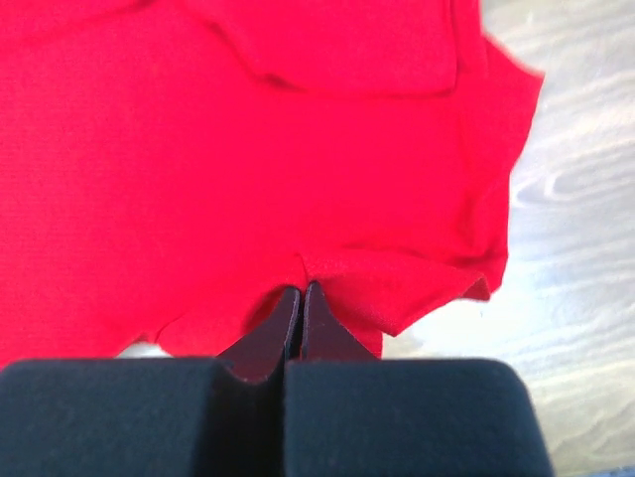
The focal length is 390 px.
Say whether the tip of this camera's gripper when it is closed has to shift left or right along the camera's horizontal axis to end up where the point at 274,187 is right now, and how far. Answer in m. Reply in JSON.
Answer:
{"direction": "left", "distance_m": 0.024}

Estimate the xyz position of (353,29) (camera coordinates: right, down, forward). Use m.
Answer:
(0.021, -0.134, 0.246)

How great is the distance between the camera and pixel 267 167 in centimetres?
25.7

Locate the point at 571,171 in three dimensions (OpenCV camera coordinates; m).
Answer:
(0.161, -0.044, 0.247)

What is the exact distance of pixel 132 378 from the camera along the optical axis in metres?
0.034

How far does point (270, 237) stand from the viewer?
0.851ft

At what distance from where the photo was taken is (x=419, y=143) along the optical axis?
0.250 metres

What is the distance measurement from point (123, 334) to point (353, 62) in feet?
0.784

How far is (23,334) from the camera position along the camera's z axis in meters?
0.272

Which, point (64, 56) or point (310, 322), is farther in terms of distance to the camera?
point (64, 56)

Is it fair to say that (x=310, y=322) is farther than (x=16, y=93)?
No

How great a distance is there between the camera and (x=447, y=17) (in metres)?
0.240

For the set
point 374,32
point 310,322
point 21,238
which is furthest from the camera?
point 21,238

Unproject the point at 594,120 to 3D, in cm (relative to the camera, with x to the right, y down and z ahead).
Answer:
(17.4, -7.6, 24.5)

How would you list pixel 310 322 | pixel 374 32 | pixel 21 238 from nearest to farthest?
pixel 310 322, pixel 374 32, pixel 21 238

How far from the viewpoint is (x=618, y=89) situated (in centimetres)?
24.3

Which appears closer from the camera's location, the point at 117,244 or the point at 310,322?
the point at 310,322

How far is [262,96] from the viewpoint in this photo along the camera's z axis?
0.832ft

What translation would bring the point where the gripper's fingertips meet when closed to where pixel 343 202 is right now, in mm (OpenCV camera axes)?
(21, -45, 106)

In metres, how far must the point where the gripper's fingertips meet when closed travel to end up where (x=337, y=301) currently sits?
0.014

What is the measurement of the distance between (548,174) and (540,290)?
7.5 cm

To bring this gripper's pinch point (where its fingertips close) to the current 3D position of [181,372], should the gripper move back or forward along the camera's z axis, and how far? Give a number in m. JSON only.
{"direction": "back", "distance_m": 0.115}

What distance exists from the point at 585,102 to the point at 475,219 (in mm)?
102

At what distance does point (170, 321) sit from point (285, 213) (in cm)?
10.6

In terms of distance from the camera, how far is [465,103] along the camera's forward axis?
24.5 centimetres

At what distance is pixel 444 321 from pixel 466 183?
0.091m

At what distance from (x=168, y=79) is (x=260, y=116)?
6.7 cm
